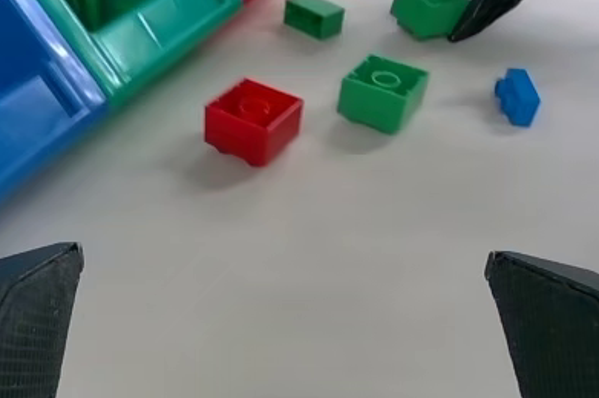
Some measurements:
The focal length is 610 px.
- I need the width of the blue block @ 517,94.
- 1.6cm
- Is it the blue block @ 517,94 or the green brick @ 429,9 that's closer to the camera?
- The blue block
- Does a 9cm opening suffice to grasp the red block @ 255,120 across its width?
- Yes
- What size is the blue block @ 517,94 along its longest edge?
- 2.6cm
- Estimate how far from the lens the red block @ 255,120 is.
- 24.5cm
